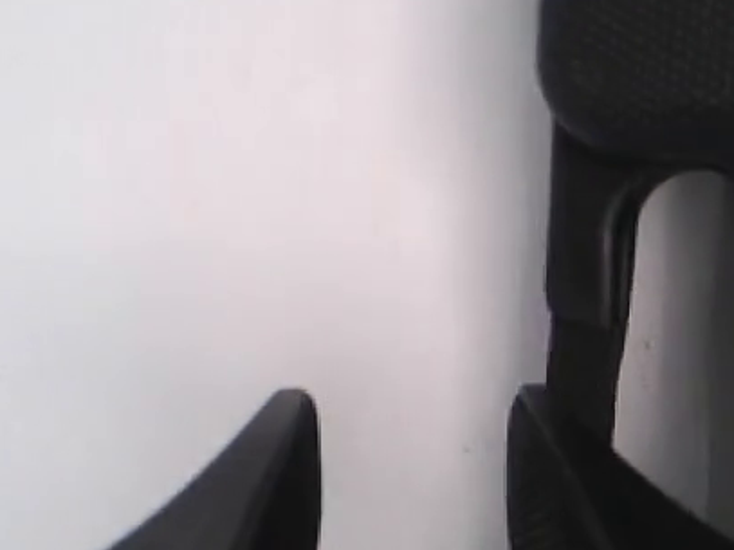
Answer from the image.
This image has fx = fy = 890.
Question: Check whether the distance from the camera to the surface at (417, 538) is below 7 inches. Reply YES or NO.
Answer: NO

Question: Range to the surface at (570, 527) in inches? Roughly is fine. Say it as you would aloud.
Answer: three inches

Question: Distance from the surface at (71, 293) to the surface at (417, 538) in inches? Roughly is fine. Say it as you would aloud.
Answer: five inches

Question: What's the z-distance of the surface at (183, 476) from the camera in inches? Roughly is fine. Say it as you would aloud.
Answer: ten inches

